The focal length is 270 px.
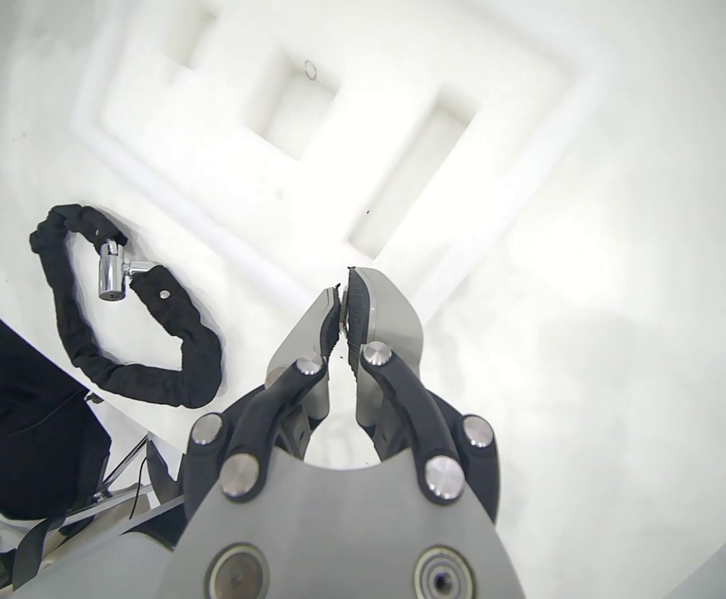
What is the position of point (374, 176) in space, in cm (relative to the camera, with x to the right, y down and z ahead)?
(1.4, -6.8, 16.1)

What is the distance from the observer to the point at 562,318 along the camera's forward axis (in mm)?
177

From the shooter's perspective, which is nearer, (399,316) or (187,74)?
(399,316)

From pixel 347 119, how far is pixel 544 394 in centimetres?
22.9

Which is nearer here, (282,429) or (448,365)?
(282,429)

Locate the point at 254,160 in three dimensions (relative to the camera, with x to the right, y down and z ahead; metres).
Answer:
(-0.062, -0.085, 0.176)

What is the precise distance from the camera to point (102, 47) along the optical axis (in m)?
0.178

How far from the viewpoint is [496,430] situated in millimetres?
204

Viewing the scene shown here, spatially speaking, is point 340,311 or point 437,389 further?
point 437,389

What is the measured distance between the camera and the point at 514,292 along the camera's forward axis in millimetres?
181

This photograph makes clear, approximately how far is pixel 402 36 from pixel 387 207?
93 mm

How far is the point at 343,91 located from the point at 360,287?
0.128m

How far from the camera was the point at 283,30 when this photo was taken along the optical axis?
157 mm

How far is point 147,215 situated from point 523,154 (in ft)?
0.971

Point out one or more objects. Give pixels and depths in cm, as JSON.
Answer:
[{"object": "lock cylinder", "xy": [109, 272], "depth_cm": 22.0}]

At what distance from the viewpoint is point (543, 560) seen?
0.699 feet

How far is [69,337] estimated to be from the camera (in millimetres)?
275

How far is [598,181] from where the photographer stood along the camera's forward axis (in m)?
0.156
